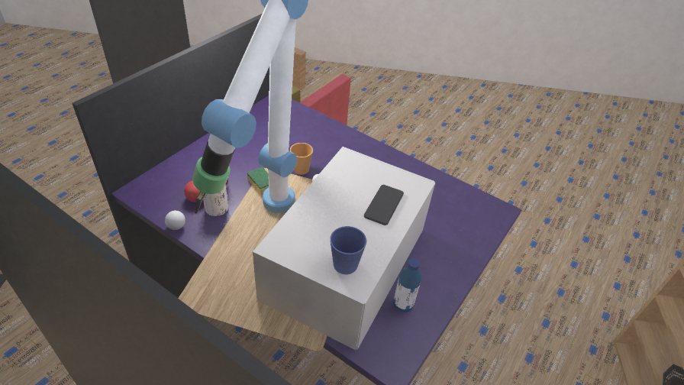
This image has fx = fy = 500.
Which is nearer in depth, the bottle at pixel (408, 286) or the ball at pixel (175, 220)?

the bottle

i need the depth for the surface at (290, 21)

1.24 metres

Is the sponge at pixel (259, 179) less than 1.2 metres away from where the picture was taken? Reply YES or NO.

NO

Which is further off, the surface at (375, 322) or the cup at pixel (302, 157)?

the cup at pixel (302, 157)

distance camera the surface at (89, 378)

1.61 metres

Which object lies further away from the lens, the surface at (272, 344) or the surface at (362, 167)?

the surface at (272, 344)

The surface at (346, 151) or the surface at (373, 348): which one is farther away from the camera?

the surface at (346, 151)

